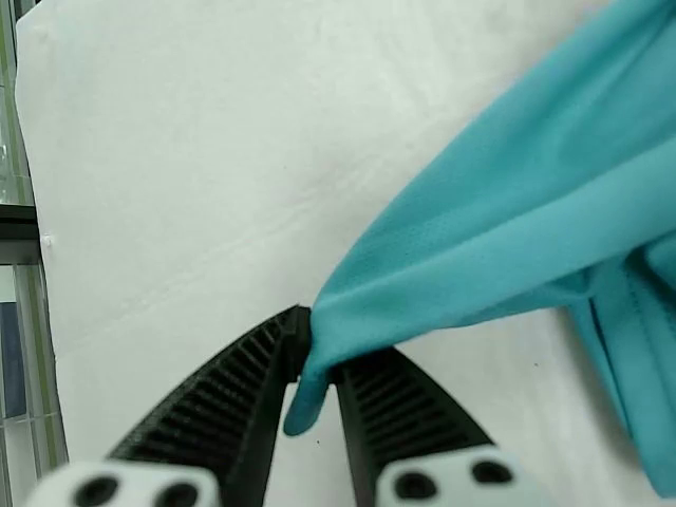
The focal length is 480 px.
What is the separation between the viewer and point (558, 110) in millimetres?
140

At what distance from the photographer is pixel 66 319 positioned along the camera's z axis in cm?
40.8

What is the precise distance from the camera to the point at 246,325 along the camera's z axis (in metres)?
0.26

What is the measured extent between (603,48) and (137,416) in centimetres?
33.7

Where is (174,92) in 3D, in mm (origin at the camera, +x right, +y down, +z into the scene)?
(-104, -103, 307)

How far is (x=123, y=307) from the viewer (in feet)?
1.14

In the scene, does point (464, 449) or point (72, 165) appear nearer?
point (464, 449)

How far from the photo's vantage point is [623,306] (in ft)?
0.46

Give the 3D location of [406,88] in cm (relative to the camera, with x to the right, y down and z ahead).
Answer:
(2.9, -6.9, 20.1)

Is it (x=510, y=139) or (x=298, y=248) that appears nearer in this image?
(x=510, y=139)

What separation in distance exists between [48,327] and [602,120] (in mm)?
480

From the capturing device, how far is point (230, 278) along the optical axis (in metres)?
0.27

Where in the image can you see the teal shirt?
(507, 211)

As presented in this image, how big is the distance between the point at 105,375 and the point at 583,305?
1.116 feet

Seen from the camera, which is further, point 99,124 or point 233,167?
point 99,124

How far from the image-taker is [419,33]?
0.20m

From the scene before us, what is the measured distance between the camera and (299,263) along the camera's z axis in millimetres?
238

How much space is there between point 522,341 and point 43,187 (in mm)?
437
